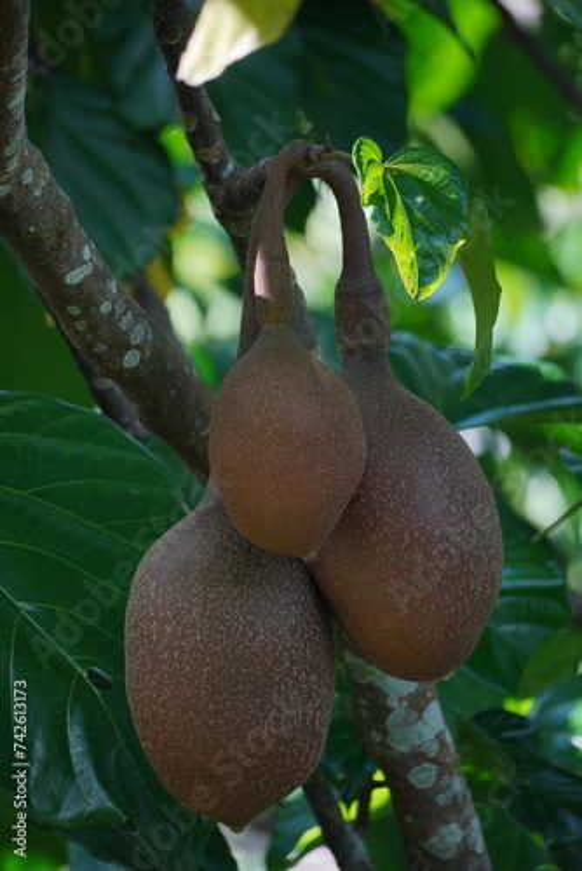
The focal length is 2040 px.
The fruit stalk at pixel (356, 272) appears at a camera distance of 120 cm.
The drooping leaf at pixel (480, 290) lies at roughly 117 cm from the camera.
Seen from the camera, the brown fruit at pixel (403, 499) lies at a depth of 111 cm.
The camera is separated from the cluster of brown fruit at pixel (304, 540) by 108 cm.
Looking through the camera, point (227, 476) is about 108 cm away.
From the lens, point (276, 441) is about 106 cm away.
